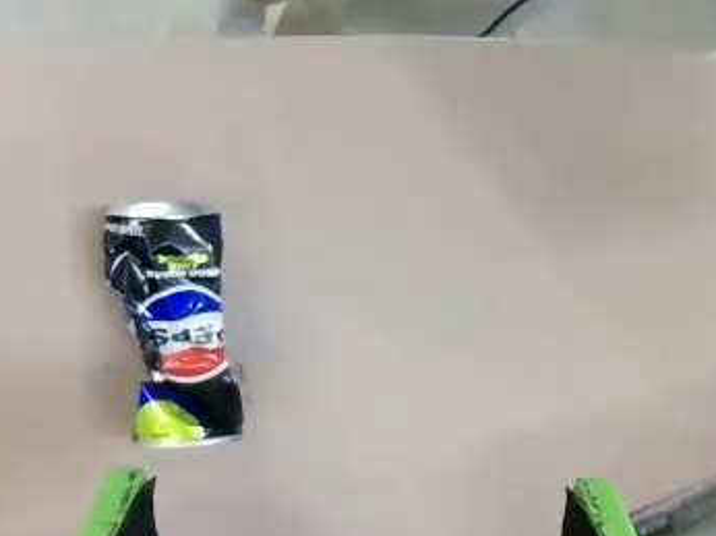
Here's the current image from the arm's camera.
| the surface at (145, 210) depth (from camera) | 310 mm |
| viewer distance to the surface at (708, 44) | 1681 mm |
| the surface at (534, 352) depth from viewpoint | 447 mm |
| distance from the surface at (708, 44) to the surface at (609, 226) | 1494 mm |
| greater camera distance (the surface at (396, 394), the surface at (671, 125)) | the surface at (671, 125) |
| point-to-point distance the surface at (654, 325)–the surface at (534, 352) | 109 mm |
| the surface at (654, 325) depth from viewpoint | 492 mm |
